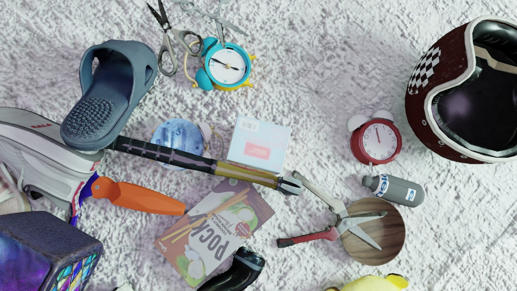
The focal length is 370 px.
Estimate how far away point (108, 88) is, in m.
0.531
